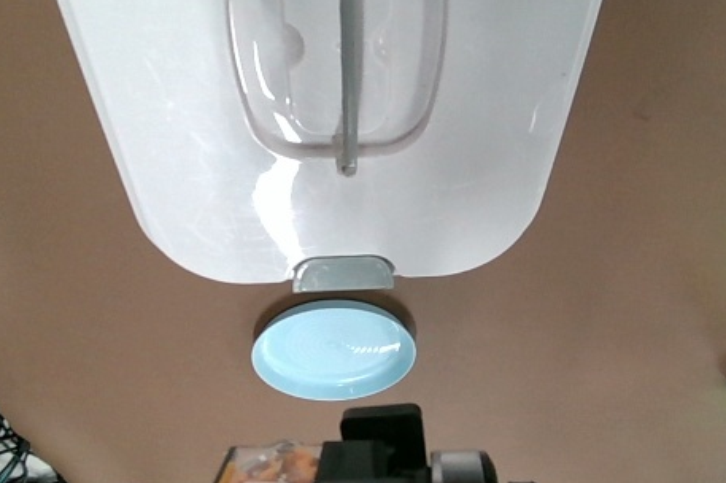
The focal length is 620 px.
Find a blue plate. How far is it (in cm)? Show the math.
Pixel: (335, 348)
Edge pixels: (253, 350), (415, 350)
Apparent size = 415 - 253 = 162 px
Actual size ≈ 18.3 cm
Depth = focal length × actual size / apparent size = 620 × 18.3 / 162 = 70.0 cm
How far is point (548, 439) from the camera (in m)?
0.925
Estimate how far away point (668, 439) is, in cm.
95.0
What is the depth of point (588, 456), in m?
0.983
